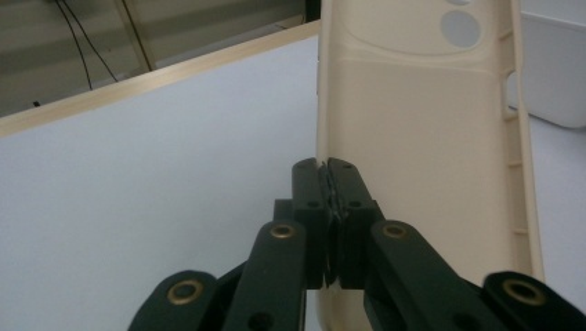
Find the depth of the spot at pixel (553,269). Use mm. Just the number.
200
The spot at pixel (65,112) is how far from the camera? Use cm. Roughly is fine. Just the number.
39
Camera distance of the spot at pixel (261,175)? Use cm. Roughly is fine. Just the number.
27
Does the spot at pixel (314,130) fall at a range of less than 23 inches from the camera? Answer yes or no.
Yes.
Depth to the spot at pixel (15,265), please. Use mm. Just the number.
214
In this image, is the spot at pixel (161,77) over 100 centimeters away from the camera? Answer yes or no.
No.
